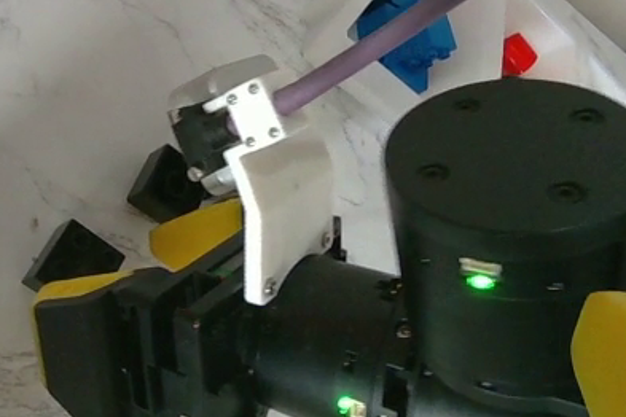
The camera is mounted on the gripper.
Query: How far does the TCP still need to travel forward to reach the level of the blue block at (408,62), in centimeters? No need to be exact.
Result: About 35 cm.
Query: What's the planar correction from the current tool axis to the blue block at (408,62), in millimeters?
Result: 107 mm to the right, 113 mm down.
